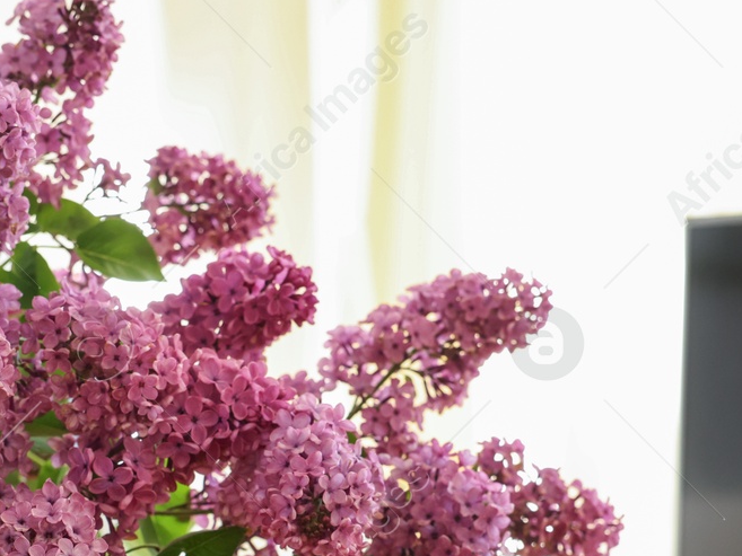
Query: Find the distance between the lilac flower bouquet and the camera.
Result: 95.8cm
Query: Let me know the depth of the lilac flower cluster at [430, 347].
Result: 105.1cm
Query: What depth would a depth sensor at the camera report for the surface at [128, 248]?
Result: 106.8cm
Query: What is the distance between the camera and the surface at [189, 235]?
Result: 109.5cm
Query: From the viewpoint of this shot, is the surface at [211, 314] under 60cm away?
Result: no
